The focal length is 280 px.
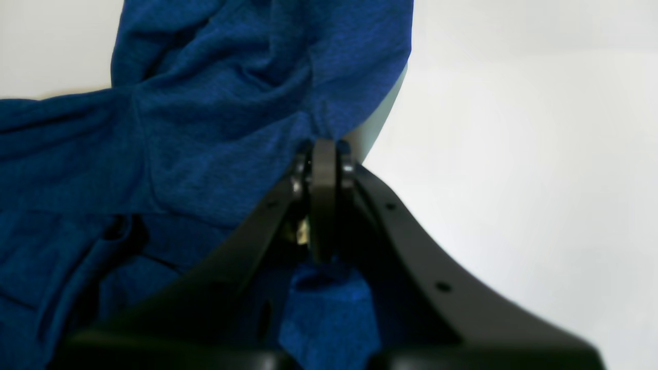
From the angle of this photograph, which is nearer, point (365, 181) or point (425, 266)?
point (425, 266)

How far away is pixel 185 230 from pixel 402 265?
12.0 cm

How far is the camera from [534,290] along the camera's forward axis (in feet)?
0.53

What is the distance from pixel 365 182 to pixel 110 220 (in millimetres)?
138

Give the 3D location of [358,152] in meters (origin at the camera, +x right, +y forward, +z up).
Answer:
(0.017, 0.165, 0.019)

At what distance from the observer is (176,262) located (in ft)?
0.47

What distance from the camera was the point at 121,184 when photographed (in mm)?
148

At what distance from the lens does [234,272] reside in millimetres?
60

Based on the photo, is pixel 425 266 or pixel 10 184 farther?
pixel 10 184

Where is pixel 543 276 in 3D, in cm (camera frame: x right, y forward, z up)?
(12.2, 15.9, -5.2)

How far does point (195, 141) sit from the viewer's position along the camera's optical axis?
144 mm

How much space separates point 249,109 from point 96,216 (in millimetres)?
100

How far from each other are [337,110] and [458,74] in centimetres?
7.9

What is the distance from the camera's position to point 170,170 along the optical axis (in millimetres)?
141

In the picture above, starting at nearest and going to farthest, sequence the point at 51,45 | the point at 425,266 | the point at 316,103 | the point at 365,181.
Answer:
the point at 425,266, the point at 365,181, the point at 316,103, the point at 51,45

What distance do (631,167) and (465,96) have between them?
0.316ft

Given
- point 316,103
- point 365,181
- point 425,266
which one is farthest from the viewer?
point 316,103

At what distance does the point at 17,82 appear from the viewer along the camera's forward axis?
0.19m

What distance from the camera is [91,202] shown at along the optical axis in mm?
149

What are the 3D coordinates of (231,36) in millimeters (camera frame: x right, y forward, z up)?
(-48, 137, 73)

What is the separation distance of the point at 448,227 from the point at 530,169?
54mm

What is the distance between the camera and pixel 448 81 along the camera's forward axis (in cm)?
15.7

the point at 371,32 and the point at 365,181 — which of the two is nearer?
the point at 365,181
